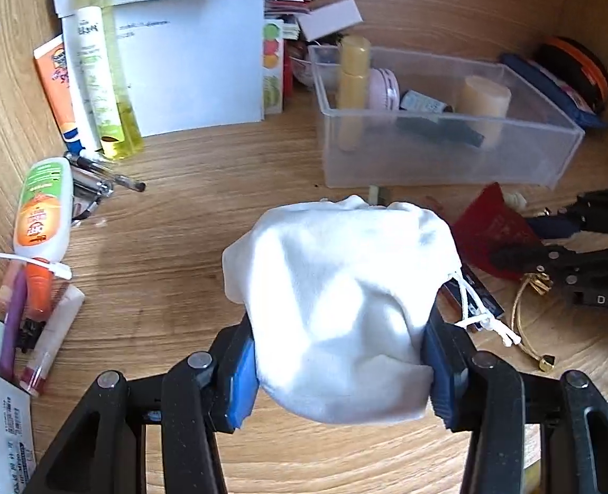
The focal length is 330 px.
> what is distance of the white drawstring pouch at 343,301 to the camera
9.1 cm
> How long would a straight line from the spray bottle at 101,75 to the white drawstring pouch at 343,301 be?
27.7 cm
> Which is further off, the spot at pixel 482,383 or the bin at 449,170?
the bin at 449,170
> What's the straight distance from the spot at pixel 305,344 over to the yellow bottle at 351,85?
20.3 cm
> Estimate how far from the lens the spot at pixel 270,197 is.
24.3 cm
